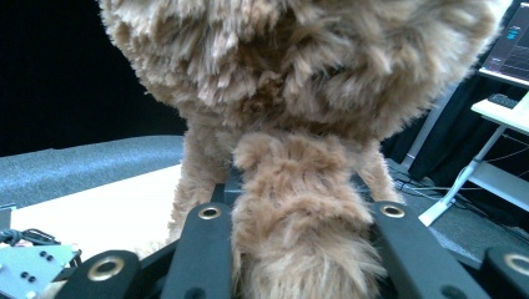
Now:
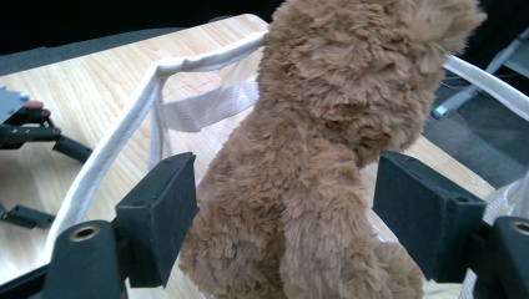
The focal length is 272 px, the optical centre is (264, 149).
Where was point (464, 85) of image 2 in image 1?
[440, 195]
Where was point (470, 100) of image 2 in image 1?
[447, 210]
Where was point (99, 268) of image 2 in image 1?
on the gripper
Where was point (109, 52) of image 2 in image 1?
[129, 182]
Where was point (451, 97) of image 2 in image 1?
[428, 207]
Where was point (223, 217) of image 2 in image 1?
out of view
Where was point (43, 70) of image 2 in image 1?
[70, 199]
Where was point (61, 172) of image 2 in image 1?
out of view
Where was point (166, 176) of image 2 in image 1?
on the gripper
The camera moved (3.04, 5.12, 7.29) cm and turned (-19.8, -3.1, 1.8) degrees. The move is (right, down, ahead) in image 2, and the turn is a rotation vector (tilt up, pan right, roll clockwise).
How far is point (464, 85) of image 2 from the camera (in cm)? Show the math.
In image 1: (440, 195)
Lens distortion: small
Corrected for the turn = (440, 195) rotated by (19.8, 3.1, -1.8) degrees = (463, 94)
Disparity in y = 94 − 85 = 9 px, too small to triangulate
Depth ≈ 175.4 cm
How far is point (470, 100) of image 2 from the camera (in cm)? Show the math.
In image 1: (447, 210)
Lens distortion: small
Corrected for the turn = (447, 210) rotated by (19.8, 3.1, -1.8) degrees = (467, 109)
Disparity in y = 109 − 100 = 9 px, too small to triangulate
Depth ≈ 166.5 cm
